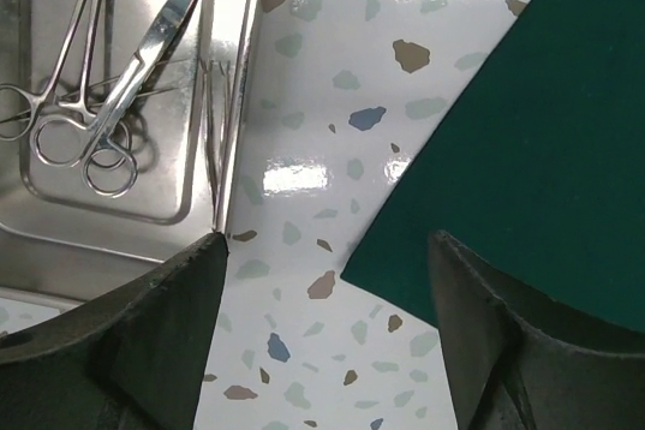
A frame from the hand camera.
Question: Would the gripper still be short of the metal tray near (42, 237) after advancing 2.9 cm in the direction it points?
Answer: yes

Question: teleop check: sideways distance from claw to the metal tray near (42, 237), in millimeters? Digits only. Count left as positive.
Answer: 172

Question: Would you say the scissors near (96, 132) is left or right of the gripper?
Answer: left

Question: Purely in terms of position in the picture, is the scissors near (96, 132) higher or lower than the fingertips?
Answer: higher

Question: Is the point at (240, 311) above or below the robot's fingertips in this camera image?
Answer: below

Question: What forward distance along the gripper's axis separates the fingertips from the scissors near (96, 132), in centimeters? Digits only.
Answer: 9.7

